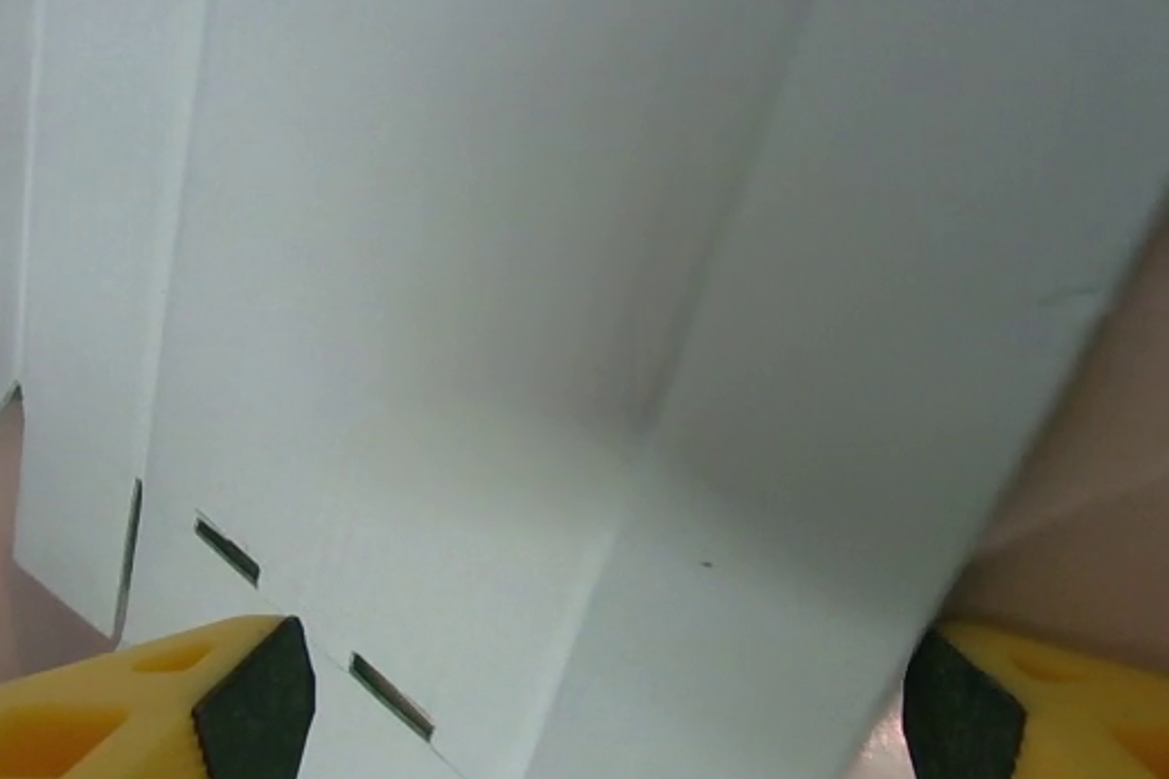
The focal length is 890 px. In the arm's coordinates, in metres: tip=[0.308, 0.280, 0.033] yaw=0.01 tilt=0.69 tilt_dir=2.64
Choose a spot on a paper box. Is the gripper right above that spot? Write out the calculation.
Paper box: pixel (557, 212)
Where the gripper would land: (691, 606)
Offset right in the image ≈ -0.020 m
Offset up in the image ≈ 0.047 m
Image right, in the arm's axes = (cos(yaw), sin(yaw)) = (cos(0.01), sin(0.01)) = (1.000, 0.010)
Image up, in the arm's axes = (-sin(yaw), cos(yaw)) = (-0.010, 1.000)
Move = offset right × image right + offset up × image up = -0.020 × (1.000, 0.010) + 0.047 × (-0.010, 1.000) = (-0.020, 0.047) m
New position = tip + move = (0.308, 0.280) + (-0.020, 0.047) = (0.288, 0.327) m
Distance to move = √((-0.020)² + 0.047²) = 0.051 m
Lined up (within 0.02 m)? 0.051 ≥ 0.02, so no
